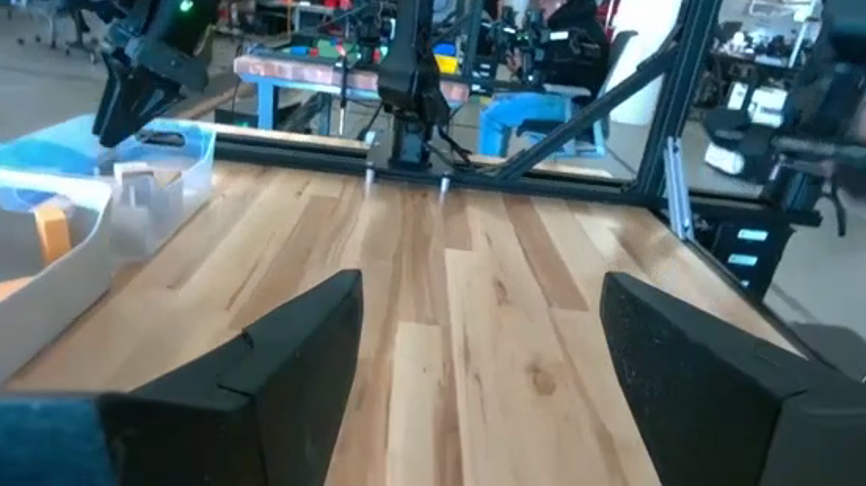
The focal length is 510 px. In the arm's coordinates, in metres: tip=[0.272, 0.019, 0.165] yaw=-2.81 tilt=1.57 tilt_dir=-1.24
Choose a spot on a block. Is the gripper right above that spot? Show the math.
Block: pixel (50, 213)
Going straight down, the gripper lands: below the image
Error right in the image ≈ -0.285 m
Error up in the image ≈ 0.242 m
Image right, in the arm's axes = (cos(yaw), sin(yaw)) = (cos(-2.81), sin(-2.81)) = (-0.946, -0.326)
Image up, in the arm's axes = (-sin(yaw), cos(yaw)) = (0.326, -0.946)
Move = error right · image right + error up · image up = -0.285 · (-0.946, -0.326) + 0.242 · (0.326, -0.946) = (0.349, -0.136) m
Target = tip + move = (0.272, 0.019) + (0.349, -0.136) = (0.621, -0.117) m
Distance to move = √(0.349² + (-0.136)²) = 0.375 m
Lined up (within 0.02 m)? 0.375 ≥ 0.02, so no
